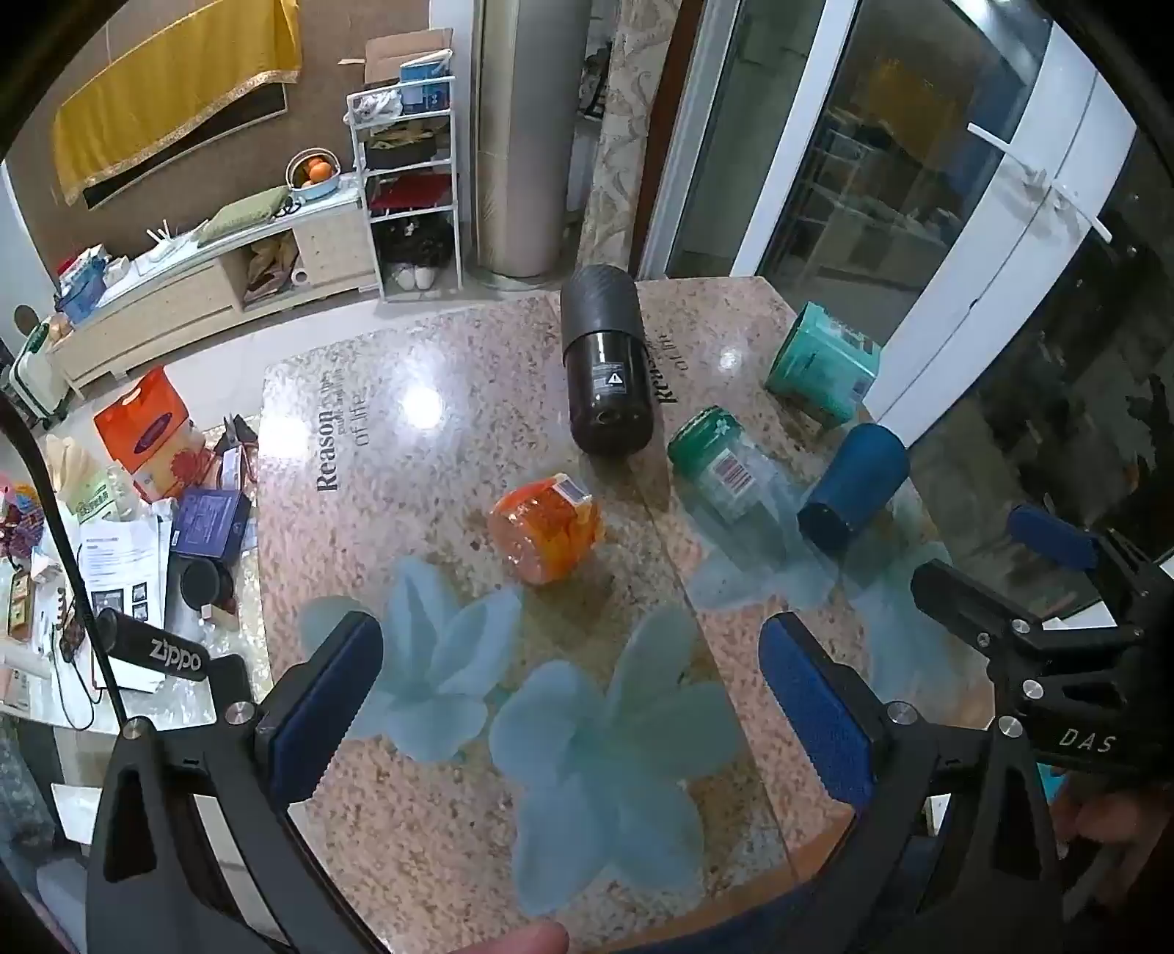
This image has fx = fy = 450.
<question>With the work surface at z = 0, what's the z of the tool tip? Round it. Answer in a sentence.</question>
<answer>The drop is 8 inches.</answer>
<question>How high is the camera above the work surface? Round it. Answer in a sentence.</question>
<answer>It's 13 inches up.</answer>
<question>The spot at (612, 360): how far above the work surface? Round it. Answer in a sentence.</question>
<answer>It's 3 inches up.</answer>
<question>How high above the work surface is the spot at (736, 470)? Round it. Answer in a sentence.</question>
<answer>It's 2 inches up.</answer>
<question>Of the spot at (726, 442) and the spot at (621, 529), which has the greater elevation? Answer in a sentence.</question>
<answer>It's the spot at (726, 442).</answer>
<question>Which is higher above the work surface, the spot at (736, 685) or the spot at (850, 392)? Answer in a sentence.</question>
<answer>It's the spot at (850, 392).</answer>
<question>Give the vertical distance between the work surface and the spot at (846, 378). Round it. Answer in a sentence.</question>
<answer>Its height is 3 inches.</answer>
